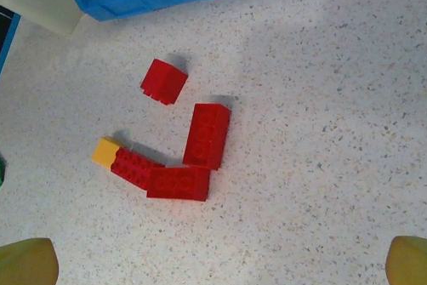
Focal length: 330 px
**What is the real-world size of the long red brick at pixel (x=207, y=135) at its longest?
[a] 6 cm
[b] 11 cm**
a

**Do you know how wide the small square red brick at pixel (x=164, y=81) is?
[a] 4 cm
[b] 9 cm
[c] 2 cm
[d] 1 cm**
a

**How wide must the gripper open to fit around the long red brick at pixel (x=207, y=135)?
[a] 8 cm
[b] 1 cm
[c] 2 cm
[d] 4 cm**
d

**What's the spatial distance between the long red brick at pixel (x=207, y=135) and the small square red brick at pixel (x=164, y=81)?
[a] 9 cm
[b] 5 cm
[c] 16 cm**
a

